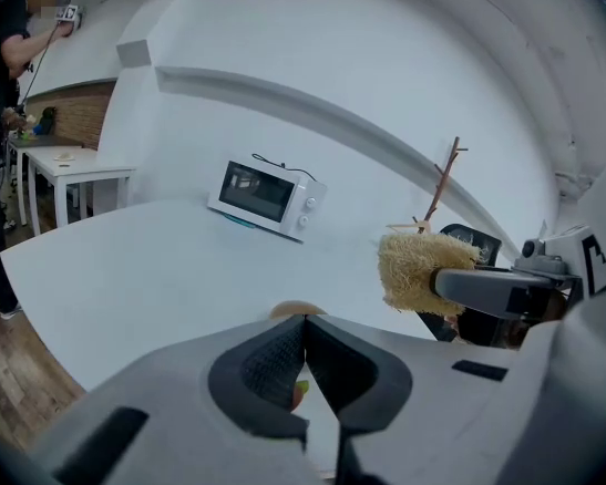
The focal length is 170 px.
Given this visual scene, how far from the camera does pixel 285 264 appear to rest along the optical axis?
47.6cm

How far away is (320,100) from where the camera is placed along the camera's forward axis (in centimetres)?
75.9

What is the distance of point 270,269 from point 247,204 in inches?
12.26

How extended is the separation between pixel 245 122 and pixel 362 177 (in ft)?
2.79

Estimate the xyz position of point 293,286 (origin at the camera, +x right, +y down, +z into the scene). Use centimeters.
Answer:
(-2.4, 10.5, 39.4)

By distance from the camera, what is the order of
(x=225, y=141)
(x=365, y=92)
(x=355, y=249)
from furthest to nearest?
1. (x=355, y=249)
2. (x=225, y=141)
3. (x=365, y=92)

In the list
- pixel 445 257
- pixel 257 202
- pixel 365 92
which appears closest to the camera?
pixel 445 257

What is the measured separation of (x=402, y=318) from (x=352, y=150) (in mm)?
985

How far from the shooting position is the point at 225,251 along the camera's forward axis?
41.0cm

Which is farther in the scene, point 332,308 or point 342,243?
point 342,243

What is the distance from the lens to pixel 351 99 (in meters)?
0.75

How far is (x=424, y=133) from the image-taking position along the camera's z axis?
0.80 m

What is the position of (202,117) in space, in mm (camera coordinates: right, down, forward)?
(-686, -839, 862)

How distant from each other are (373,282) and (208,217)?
651mm

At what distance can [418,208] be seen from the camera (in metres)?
1.10

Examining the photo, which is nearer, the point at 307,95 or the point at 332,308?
the point at 332,308

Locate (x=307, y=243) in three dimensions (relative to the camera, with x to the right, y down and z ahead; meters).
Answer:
(0.019, 0.002, 0.713)

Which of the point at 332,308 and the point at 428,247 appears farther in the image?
the point at 332,308

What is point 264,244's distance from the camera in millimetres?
545

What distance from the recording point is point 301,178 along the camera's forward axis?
575mm

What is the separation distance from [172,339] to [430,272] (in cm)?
29.5

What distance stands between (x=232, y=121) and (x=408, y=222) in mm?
1434

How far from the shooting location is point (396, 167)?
3.291 ft
